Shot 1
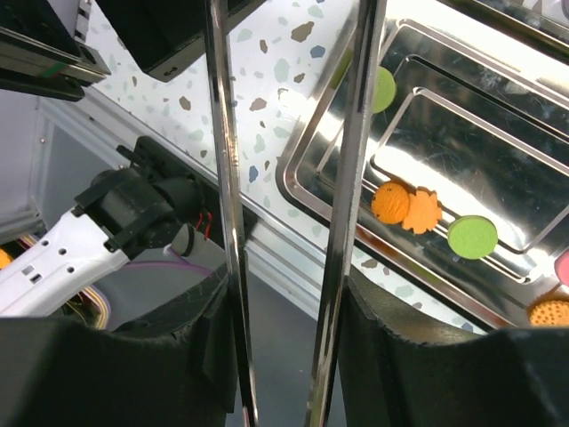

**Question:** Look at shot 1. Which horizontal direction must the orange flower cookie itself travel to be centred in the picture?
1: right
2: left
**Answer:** 2

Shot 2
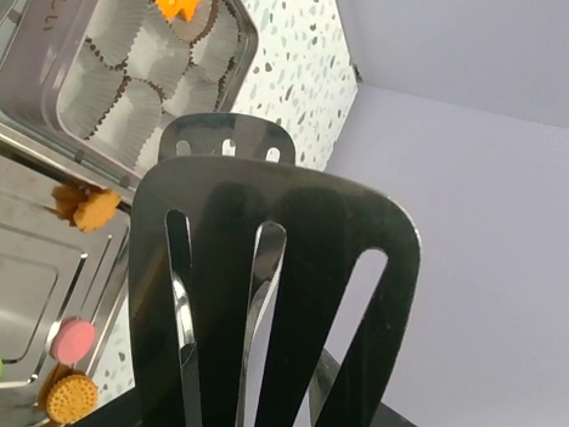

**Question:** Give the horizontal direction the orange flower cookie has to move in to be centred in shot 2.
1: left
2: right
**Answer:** 2

